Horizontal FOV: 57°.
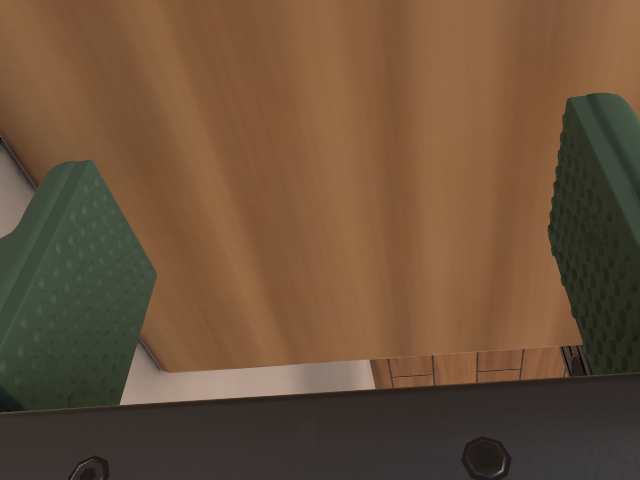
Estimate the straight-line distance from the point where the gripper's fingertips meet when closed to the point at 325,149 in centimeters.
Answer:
11.0

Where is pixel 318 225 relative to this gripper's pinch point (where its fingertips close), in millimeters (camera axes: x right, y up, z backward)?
(-3, -3, -138)

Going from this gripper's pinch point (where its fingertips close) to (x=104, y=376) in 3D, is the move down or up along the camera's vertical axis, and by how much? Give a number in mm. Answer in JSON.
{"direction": "down", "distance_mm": 37}

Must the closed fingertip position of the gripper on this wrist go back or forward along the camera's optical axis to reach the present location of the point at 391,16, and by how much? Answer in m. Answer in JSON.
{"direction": "forward", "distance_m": 0.066}

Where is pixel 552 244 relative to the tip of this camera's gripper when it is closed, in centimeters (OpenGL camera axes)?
(5.0, -1.0, -0.2)

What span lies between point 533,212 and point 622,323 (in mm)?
176

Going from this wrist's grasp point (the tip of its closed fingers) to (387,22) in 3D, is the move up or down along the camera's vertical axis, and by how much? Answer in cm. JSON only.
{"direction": "up", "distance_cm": 6.4}

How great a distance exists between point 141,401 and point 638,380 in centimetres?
32.2

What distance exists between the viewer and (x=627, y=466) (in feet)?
0.187

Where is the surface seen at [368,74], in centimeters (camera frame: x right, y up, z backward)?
(1.7, 5.9, -21.3)

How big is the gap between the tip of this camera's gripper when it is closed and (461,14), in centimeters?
10.2

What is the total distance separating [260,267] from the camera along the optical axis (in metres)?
0.291

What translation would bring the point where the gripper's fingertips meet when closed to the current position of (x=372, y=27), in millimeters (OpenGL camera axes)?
(15, 62, -69)

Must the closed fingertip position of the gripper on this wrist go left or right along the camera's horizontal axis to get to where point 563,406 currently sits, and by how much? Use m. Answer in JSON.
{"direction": "right", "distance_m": 0.023}

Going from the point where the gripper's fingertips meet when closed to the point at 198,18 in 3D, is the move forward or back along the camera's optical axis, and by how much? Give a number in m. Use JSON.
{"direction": "forward", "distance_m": 0.068}

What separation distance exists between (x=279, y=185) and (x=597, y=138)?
0.541 feet

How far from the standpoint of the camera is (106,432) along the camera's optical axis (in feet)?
0.229

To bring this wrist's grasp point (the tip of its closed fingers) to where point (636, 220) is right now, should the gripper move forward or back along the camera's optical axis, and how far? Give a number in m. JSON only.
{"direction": "back", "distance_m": 0.044}

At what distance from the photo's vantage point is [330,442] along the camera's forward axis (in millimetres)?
64

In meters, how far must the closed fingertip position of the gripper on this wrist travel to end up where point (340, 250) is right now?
0.151
